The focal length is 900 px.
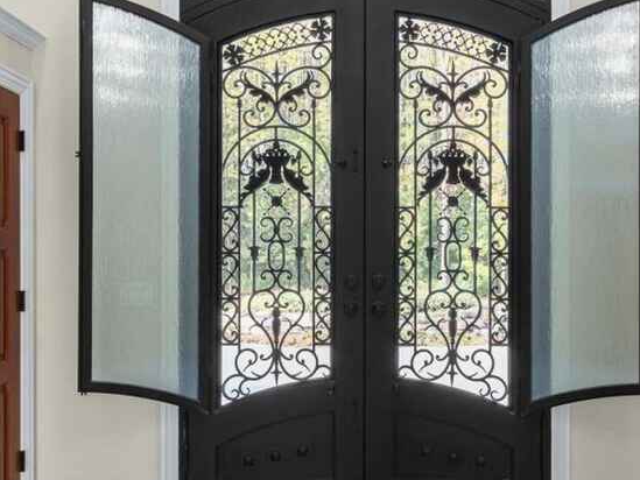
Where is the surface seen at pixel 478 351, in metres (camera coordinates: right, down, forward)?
(0.77, 0.54, 4.35)

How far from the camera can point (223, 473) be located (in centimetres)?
442

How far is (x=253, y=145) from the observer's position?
4.38m

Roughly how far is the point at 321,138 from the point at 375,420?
1.39m

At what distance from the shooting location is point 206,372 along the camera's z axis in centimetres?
418

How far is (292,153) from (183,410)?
4.44ft

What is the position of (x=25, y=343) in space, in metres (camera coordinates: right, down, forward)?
(-1.36, 0.48, 4.27)

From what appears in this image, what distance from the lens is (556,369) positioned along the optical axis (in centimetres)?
411

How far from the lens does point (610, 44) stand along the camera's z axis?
159 inches

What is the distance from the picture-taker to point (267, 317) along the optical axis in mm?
4373

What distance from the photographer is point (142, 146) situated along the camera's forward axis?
13.7 feet

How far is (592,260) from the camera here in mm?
4124

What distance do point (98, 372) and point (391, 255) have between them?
146cm

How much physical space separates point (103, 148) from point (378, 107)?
1.30m

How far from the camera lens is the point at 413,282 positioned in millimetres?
4351

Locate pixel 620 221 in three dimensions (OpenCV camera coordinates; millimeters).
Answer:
(1381, -83, 4087)

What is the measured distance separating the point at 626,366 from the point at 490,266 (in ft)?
2.55

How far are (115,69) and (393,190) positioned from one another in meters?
1.40
